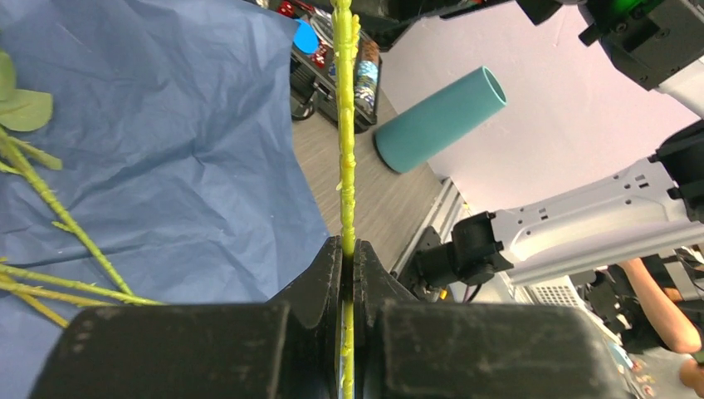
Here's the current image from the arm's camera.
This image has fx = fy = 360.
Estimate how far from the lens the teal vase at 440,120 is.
approx. 57.8 cm
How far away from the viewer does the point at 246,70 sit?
approx. 41.1 cm
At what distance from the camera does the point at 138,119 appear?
approx. 30.9 cm
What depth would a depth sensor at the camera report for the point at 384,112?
approx. 73.5 cm
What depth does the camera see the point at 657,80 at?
approx. 23.7 cm
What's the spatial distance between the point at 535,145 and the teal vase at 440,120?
approx. 27.8 cm
